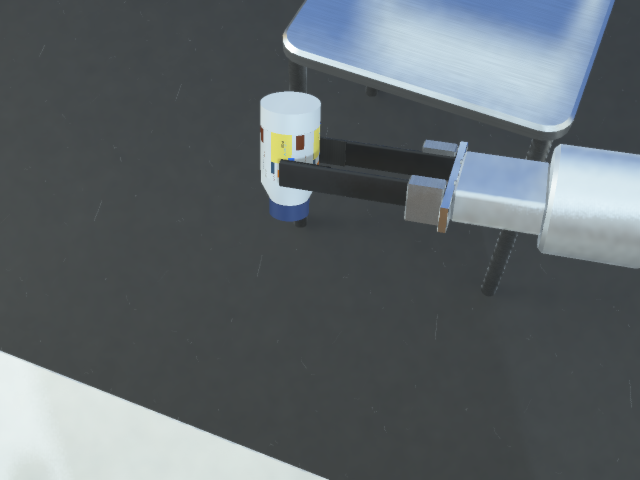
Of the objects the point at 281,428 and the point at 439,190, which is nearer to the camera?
the point at 439,190

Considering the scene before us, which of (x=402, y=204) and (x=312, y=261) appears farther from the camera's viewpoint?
(x=312, y=261)

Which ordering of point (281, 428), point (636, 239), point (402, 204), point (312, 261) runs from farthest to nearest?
point (312, 261)
point (281, 428)
point (402, 204)
point (636, 239)

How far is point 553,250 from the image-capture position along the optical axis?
532 mm

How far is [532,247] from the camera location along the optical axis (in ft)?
5.046

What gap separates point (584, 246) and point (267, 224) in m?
1.079

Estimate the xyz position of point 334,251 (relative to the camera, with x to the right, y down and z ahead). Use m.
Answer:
(0.028, 0.022, 1.529)

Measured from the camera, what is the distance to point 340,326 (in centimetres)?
144.0

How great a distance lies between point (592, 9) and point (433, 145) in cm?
78.4

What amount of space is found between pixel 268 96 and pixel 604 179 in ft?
0.768

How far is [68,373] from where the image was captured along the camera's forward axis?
1.384m

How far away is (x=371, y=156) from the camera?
0.591m

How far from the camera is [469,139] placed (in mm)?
1688

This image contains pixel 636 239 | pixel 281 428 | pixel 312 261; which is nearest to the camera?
pixel 636 239

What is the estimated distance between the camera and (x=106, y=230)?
155.1cm

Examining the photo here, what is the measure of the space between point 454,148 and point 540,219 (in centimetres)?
9.1

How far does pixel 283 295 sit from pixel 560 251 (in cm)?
97.4

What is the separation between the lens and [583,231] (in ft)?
1.678

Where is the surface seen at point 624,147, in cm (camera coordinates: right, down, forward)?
(63.6, -19.3, 168.0)

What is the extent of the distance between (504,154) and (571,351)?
0.453m

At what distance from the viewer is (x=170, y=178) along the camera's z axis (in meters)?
1.623

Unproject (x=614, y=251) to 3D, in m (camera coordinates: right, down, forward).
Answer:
(0.188, 0.007, 0.515)

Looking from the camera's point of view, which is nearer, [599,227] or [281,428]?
[599,227]
